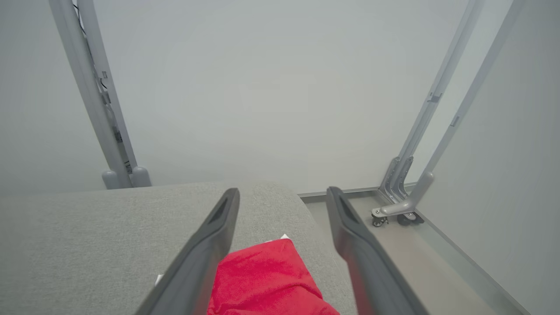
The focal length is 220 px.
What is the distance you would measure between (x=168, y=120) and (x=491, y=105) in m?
0.895

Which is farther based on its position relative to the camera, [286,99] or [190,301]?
[286,99]

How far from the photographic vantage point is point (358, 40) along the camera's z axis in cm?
58.6

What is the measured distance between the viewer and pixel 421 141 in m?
0.860

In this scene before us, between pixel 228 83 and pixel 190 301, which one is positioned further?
pixel 228 83

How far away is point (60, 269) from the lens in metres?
0.228

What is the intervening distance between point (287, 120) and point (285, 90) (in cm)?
8.9

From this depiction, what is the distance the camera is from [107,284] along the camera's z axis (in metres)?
0.224

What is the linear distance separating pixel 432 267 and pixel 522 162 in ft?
1.428

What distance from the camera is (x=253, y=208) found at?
36.5cm

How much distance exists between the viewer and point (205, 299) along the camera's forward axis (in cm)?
6.6

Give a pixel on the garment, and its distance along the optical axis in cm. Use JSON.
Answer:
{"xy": [267, 275], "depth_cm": 22.4}

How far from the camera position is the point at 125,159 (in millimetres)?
613

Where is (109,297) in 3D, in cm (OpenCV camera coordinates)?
(-17.4, 12.4, 21.3)

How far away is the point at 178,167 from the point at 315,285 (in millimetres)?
575

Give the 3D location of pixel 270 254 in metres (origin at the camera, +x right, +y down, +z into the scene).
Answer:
(-0.011, 0.089, 0.242)

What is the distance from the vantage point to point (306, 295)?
0.695 feet

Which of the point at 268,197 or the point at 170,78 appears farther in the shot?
the point at 170,78
